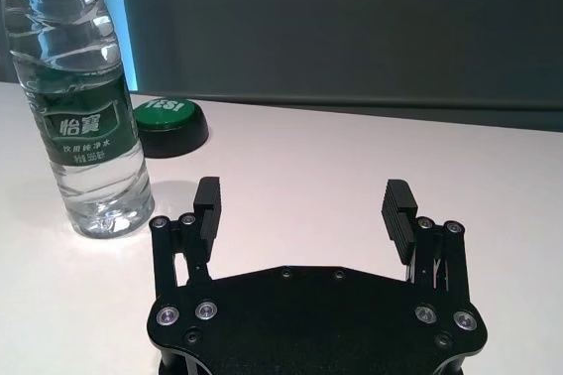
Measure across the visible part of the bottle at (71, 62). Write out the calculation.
Actual size ≈ 6.2 cm
Edge pixels: (18, 78), (119, 49)
Apparent size = sqrt((119 - 18)^2 + (78 - 49)^2) = 105 px
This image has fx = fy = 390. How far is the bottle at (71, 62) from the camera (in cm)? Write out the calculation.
Distance from the camera = focal length * actual size / apparent size = 390 * 6.2 / 105 = 23.0 cm
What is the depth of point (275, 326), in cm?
9.8
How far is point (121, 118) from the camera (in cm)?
26.5
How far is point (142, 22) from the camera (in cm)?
98.3
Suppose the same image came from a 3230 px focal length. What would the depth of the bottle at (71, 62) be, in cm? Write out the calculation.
Distance from the camera = focal length * actual size / apparent size = 3230 * 6.2 / 105 = 190.7 cm
